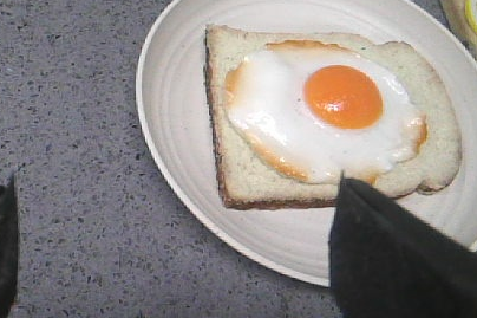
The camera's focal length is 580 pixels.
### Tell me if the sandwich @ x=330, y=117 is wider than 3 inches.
Yes.

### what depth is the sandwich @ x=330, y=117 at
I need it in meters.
0.298 meters.

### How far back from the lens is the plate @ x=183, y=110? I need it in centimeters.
31.7 centimeters.

